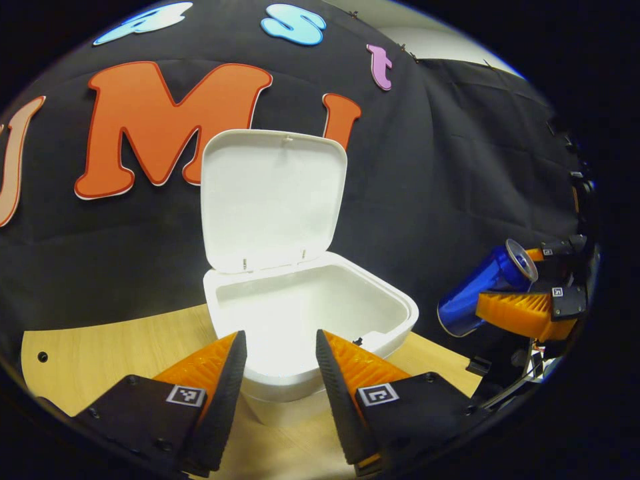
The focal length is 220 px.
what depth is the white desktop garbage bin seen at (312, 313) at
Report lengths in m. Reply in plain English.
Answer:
Measured from the camera, the white desktop garbage bin seen at (312, 313) is 0.365 metres away.
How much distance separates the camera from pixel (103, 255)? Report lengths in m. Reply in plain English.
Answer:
Pixel (103, 255) appears at a camera distance of 0.245 metres.
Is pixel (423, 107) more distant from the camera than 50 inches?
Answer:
no
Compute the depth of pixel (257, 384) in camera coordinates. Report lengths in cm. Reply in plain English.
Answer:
Looking through the camera, pixel (257, 384) is about 11.2 centimetres away.
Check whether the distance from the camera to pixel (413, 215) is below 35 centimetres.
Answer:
no
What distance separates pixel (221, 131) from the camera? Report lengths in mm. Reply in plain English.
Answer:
From the lens, pixel (221, 131) is about 316 millimetres away.
